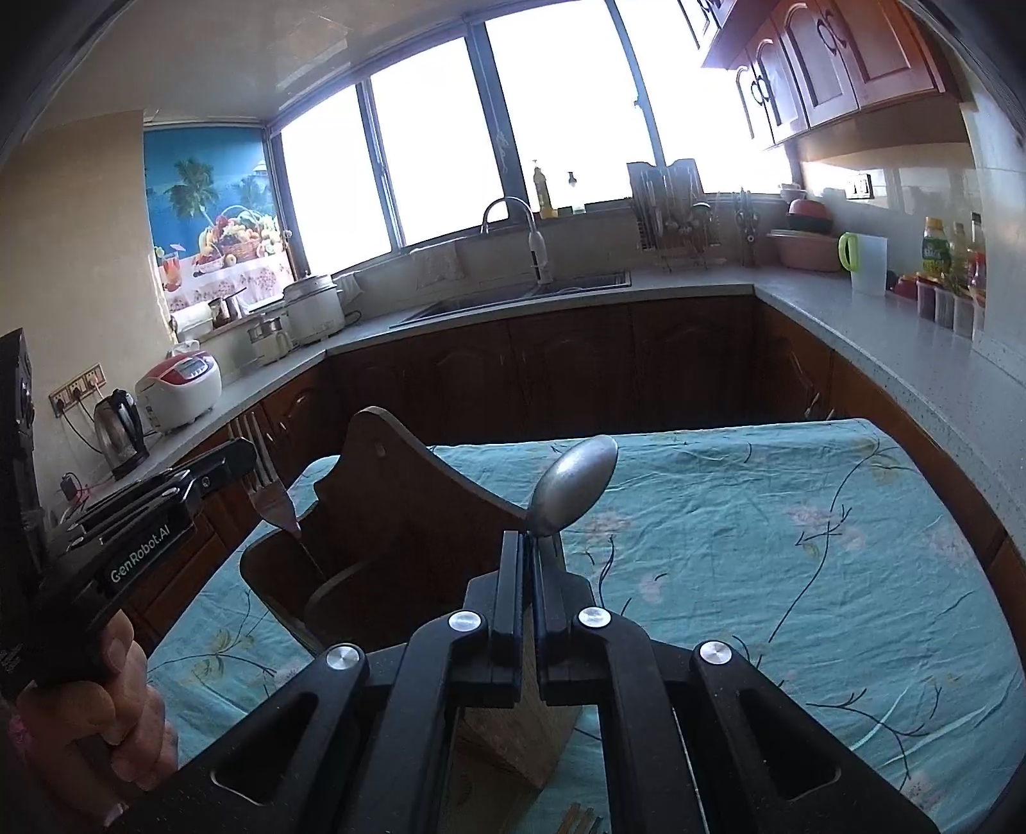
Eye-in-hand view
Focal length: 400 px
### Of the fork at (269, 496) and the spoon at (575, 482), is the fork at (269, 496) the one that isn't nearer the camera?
yes

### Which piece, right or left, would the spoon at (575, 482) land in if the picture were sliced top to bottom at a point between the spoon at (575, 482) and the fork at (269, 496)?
right

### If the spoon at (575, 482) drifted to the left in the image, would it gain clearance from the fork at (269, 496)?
no

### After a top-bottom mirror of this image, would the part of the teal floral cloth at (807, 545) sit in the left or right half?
right

